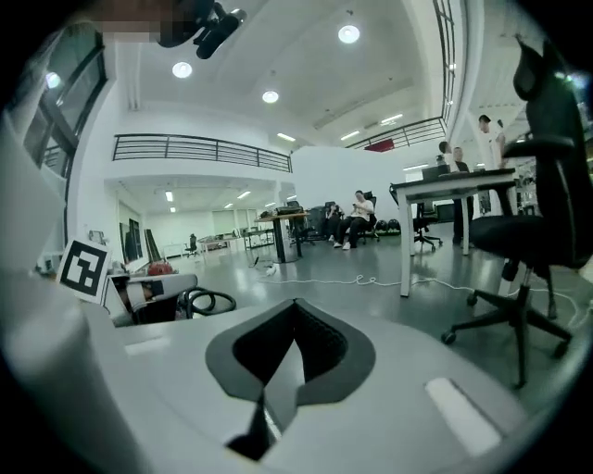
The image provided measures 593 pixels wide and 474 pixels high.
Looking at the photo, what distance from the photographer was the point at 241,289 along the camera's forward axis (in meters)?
1.30

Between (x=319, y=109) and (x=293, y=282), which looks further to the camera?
(x=319, y=109)

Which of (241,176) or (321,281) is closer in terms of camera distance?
(321,281)

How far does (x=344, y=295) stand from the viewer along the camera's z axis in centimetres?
95.1

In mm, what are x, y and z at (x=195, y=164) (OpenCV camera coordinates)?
(-2751, -1873, 3128)

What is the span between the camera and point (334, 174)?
158.35 inches

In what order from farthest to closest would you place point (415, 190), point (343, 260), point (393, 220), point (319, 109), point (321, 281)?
point (319, 109)
point (393, 220)
point (343, 260)
point (321, 281)
point (415, 190)

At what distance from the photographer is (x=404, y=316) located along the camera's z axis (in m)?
0.59

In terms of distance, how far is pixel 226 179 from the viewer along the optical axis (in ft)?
12.93

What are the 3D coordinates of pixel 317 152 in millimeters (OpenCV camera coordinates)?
(689, -2712, 4320)

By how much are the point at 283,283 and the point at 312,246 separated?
1.97 m

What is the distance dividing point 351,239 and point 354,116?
6.58 meters

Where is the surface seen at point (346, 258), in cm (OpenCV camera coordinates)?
(70.0, 36.2, 187.9)

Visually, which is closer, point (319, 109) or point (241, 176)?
point (241, 176)

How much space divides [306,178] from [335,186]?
1.21 m

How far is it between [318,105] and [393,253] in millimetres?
6476

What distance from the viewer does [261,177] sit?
4546mm

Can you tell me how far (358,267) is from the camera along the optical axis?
4.853ft

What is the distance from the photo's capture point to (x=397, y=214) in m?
3.10

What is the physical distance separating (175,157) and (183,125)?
1480mm

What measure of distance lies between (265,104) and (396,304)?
690.8cm

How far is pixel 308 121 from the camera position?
5.80 meters

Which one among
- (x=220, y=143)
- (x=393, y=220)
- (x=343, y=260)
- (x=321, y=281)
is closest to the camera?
(x=321, y=281)
